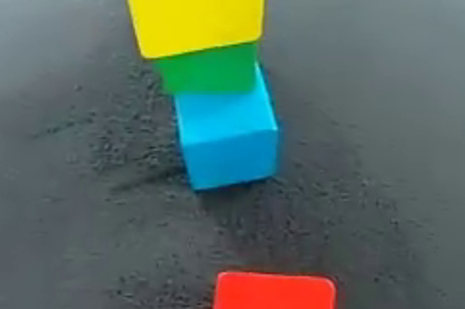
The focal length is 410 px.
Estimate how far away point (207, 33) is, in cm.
9.2
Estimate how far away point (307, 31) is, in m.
0.189
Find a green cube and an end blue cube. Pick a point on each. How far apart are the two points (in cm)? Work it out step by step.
Green cube: at (220, 68), depth ≈ 11.7 cm
End blue cube: at (230, 132), depth ≈ 12.2 cm
Offset across the image ≈ 1.9 cm
Depth offset = 12.2 - 11.7 = 0.5 cm
Total distance = √(offset across the image² + depth offset²) = √(1.9² + 0.5²) = 2.0 cm
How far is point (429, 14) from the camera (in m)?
0.204
